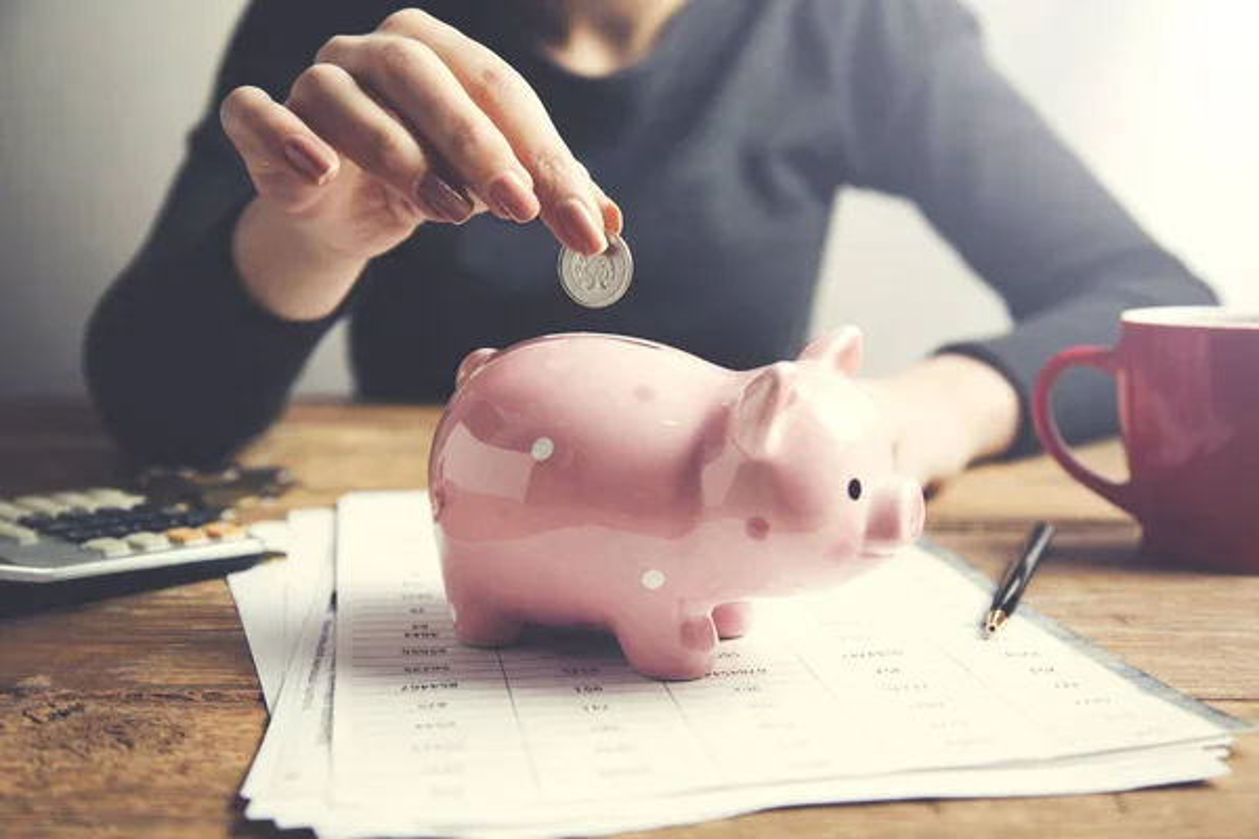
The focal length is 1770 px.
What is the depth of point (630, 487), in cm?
50.3
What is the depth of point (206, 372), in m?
0.793
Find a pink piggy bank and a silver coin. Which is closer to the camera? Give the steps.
Pink piggy bank: pixel (655, 491), depth: about 50.2 cm
Silver coin: pixel (596, 273), depth: about 57.9 cm
Comparison: 50.2 < 57.9
Closer: pink piggy bank
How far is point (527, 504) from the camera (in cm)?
51.2
